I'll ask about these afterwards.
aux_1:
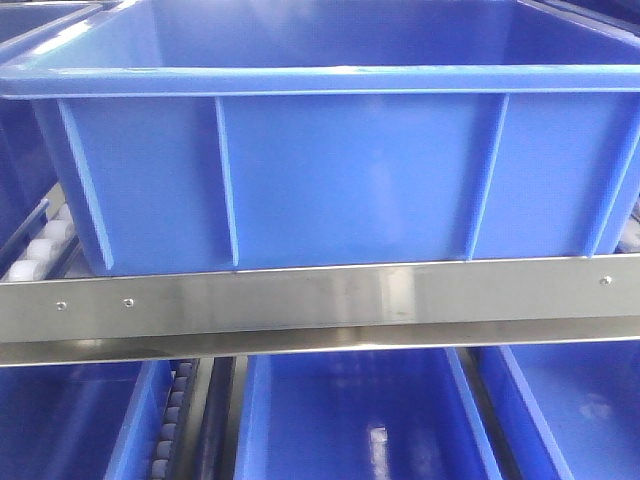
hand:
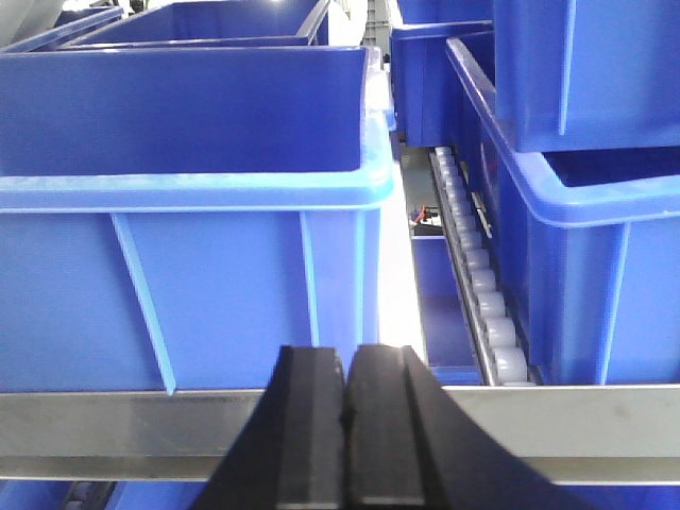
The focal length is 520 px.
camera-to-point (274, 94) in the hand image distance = 56.1 centimetres
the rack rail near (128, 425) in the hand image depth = 37.7 centimetres
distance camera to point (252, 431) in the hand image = 8.5 centimetres
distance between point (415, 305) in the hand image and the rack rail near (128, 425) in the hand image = 24.1 centimetres
